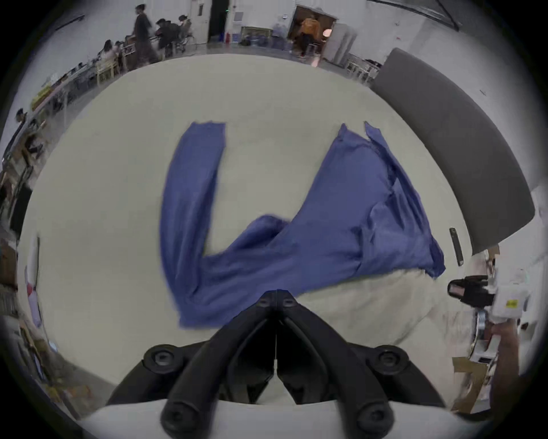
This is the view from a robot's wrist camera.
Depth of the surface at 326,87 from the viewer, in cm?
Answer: 56.2 cm
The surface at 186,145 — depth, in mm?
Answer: 264 mm
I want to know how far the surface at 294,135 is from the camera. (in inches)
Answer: 13.0 in
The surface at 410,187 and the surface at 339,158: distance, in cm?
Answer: 24.4 cm
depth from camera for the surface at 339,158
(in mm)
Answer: 330 mm
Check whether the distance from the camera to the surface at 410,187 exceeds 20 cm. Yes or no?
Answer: yes
